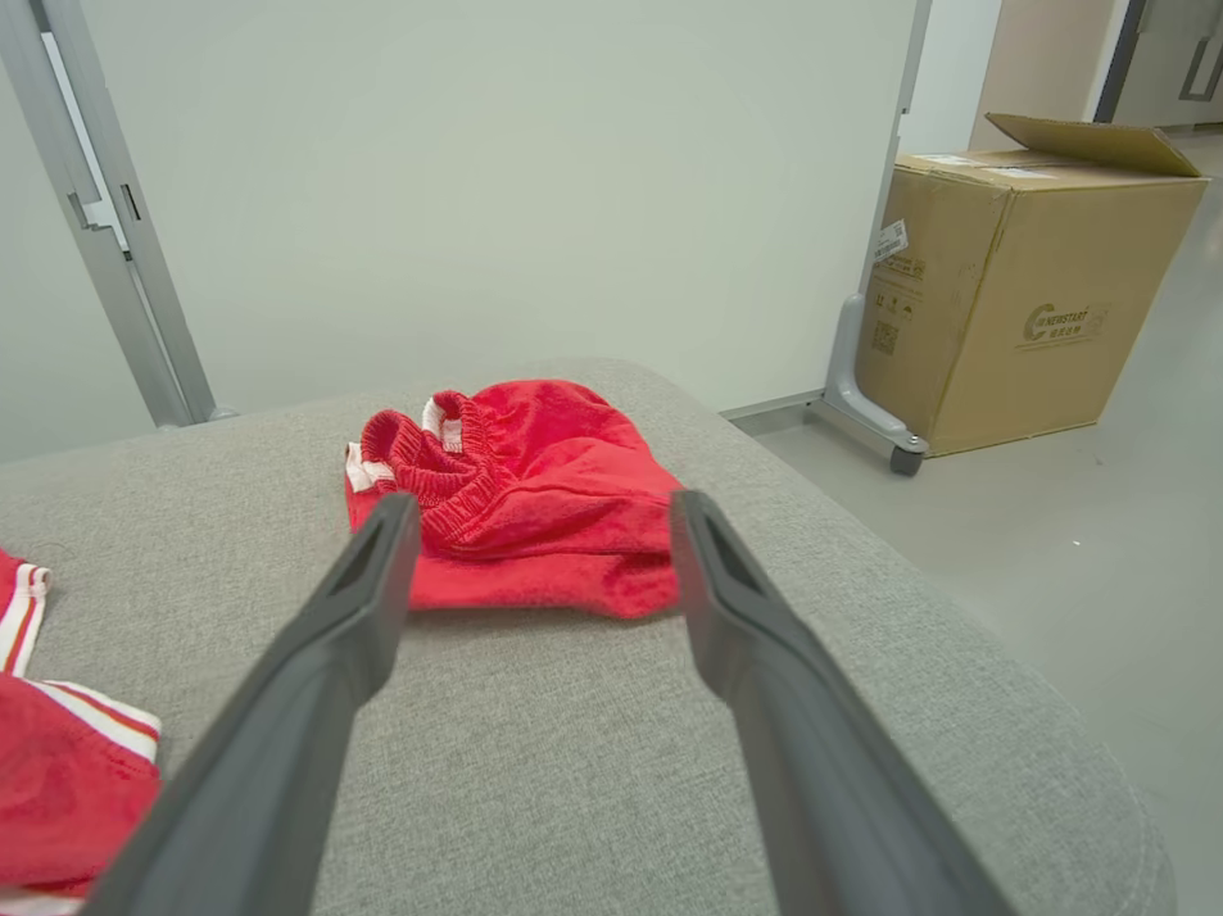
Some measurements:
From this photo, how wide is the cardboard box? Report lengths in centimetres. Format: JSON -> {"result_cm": 41.1}
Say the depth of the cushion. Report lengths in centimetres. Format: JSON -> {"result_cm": 23.6}
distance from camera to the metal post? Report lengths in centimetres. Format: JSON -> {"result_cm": 58.5}
